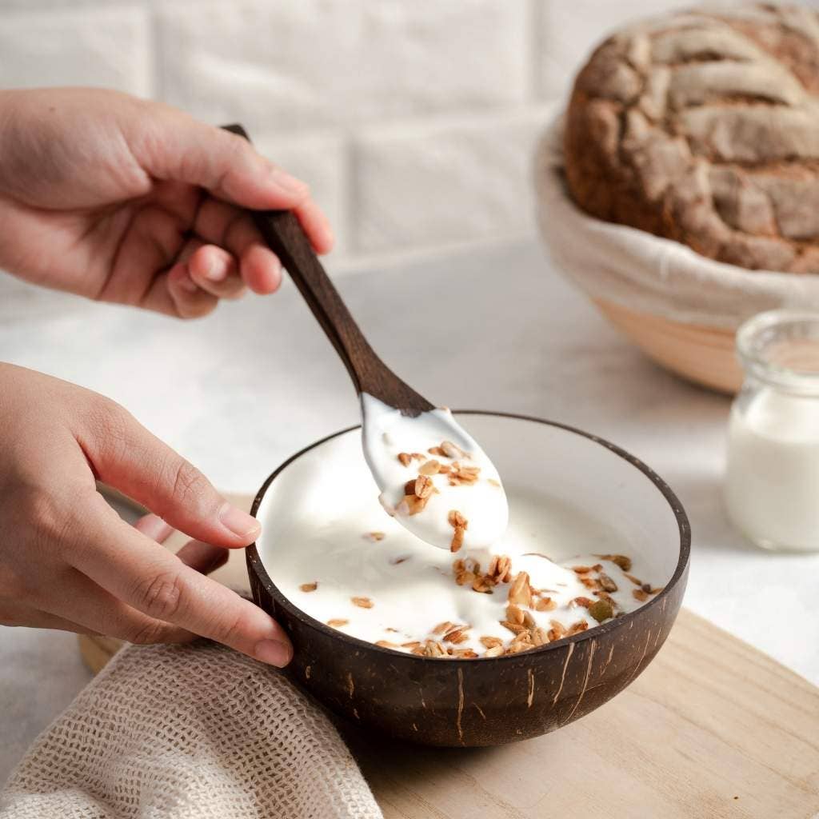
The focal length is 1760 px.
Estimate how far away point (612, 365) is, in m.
0.766
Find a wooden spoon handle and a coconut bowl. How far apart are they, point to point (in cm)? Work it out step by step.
Wooden spoon handle: pixel (331, 306), depth: about 59.3 cm
Coconut bowl: pixel (503, 677), depth: about 46.6 cm
Difference in the image plane: about 11.7 cm
Depth difference = 59.3 - 46.6 = 12.7 cm
Distance = sqrt(difference in the image plane^2 + depth difference^2) = sqrt(11.7^2 + 12.7^2) = 17.3 cm
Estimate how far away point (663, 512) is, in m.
0.528
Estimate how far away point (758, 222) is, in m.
0.658
